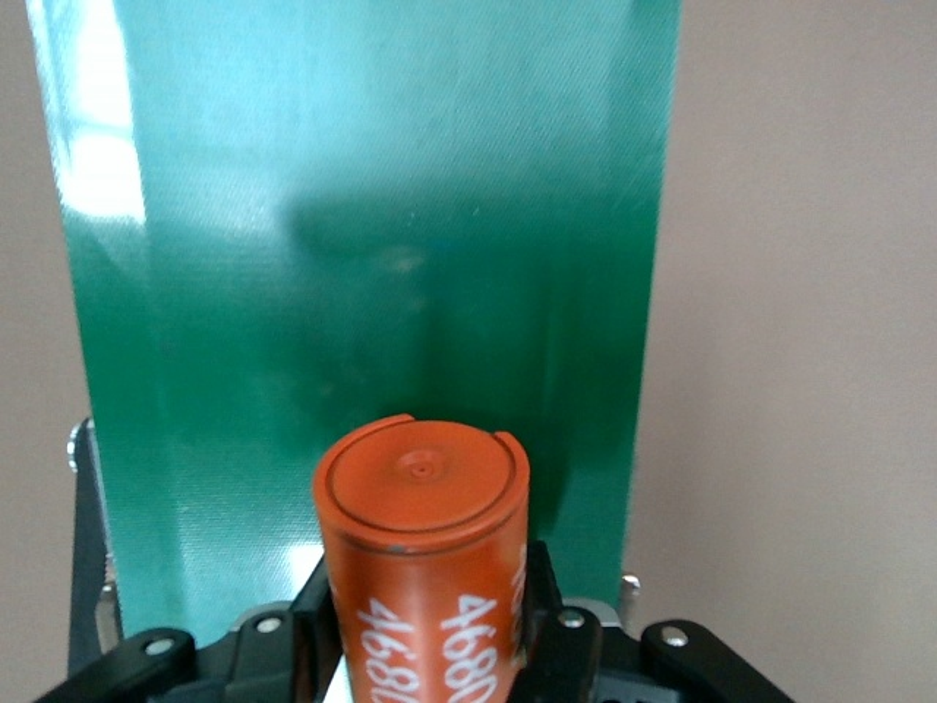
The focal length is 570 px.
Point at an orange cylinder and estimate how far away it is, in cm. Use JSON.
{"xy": [420, 501], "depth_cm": 10.6}
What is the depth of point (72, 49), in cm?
13.0
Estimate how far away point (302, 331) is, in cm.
14.8
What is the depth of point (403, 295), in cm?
14.7
